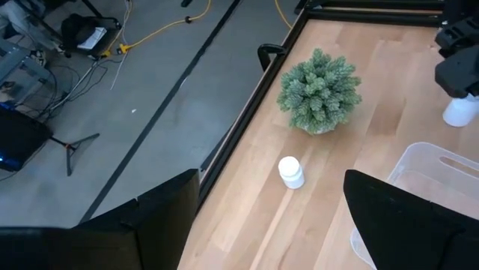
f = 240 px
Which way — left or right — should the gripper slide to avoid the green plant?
Left.
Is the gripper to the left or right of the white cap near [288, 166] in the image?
Left.
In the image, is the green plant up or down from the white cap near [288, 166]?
Up.
